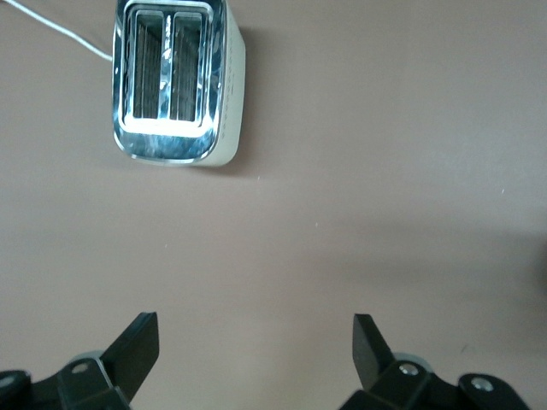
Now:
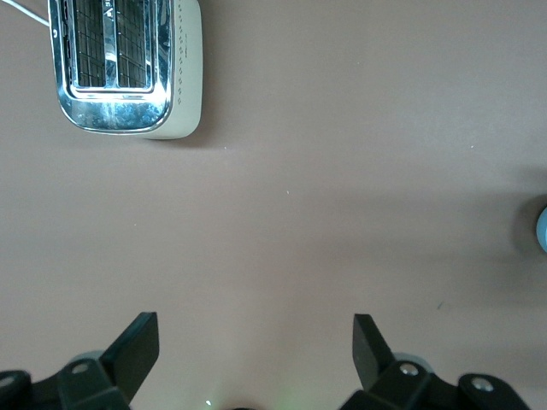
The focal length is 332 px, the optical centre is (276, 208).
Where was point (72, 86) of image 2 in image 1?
[126, 117]
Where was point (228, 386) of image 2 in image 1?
out of view
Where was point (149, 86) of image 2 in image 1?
[198, 122]
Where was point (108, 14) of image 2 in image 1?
[166, 54]
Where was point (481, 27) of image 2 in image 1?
[515, 76]
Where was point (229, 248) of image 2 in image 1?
[255, 274]
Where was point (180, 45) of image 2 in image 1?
[228, 84]
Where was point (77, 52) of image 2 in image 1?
[134, 87]
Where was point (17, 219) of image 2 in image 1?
[57, 232]
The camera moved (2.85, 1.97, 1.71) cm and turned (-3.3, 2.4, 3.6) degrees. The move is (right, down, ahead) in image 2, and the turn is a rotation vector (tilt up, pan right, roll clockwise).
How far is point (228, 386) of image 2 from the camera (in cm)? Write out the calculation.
Match in image 1: out of view, so can't triangulate
Depth ~ 68.6 cm
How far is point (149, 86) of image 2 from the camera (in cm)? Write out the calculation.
Match in image 1: (198, 122)
Lens distortion: small
Corrected for the turn = (198, 122) rotated by (3.3, -2.4, -3.6) degrees = (176, 106)
Parallax in x = 176 - 149 = 27 px
Pixels from centre = 176 - 276 = -100 px
Depth = (focal length * move right - pixels from centre * move ahead) / parallax = (332 * 2.85 - (-100) * 1.71) / 27 = (946.2 - (-171)) / 27 = 1117.2 / 27 = 41.4 cm
